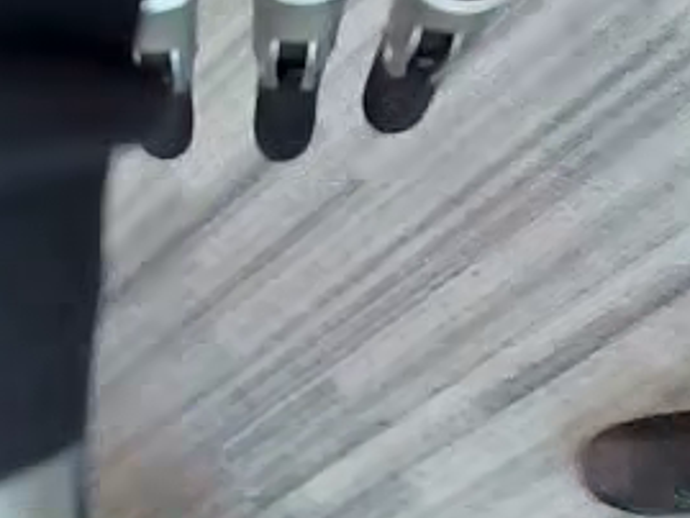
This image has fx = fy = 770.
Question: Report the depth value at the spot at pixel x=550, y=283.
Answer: Roughly 65.6 cm.

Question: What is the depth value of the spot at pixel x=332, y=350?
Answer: Looks like 72.8 cm.

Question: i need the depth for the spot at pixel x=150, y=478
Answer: Approximately 80.2 cm.

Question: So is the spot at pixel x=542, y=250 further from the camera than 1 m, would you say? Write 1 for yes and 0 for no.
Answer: 0

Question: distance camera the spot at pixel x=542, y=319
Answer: I'd estimate 65.1 cm.

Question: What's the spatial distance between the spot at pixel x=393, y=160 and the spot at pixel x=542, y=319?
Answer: Roughly 19.9 cm.

